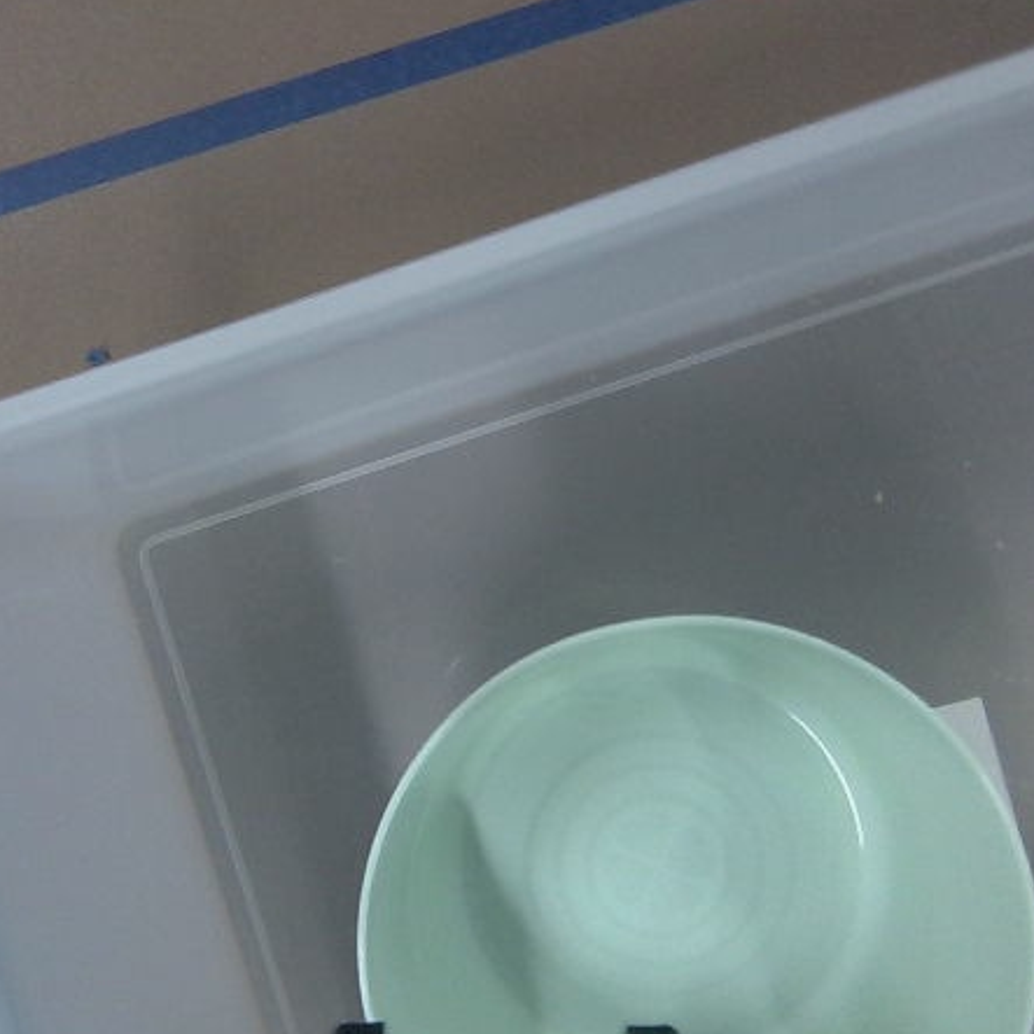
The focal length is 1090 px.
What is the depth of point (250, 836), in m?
0.24
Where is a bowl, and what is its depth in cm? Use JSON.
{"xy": [696, 822], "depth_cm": 23.7}
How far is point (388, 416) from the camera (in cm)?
24.5
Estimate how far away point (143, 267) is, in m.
0.25
